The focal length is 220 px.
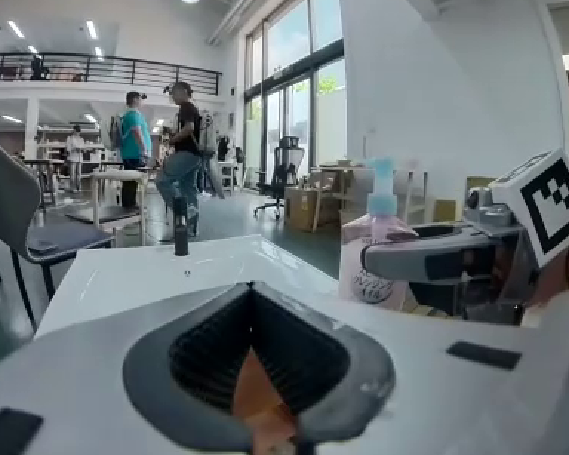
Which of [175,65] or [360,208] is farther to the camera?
[175,65]

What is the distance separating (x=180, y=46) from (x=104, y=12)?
7.723 ft

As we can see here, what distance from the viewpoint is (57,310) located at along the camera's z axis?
0.922 ft

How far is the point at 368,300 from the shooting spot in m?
0.208

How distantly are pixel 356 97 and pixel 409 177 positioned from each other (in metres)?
1.476

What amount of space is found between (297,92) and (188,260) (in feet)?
13.481

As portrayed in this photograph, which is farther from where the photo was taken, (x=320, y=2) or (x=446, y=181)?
(x=320, y=2)

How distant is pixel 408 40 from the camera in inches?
70.53

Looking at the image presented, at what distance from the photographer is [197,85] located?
5.096 metres

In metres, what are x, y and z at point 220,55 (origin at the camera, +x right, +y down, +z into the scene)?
(-1.771, -4.997, 5.117)

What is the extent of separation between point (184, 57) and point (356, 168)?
574.7cm

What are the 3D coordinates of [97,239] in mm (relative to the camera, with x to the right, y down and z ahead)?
(-724, 83, 711)

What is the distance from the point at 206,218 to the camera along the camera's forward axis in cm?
288.2

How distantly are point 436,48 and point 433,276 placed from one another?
268.5 cm

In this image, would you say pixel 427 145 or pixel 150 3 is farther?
pixel 150 3

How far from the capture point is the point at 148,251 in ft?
1.933

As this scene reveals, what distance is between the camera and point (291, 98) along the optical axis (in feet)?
12.774

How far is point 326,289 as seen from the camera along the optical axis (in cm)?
51.9

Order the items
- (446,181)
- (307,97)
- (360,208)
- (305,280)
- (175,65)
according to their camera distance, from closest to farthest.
(305,280), (446,181), (360,208), (307,97), (175,65)

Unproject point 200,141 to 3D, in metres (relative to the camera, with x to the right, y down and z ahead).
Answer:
(-0.726, -0.740, 1.760)

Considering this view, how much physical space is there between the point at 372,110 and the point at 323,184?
1070mm

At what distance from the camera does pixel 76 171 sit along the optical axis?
365.3 centimetres

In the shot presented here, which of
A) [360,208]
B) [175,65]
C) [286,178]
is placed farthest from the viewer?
[175,65]
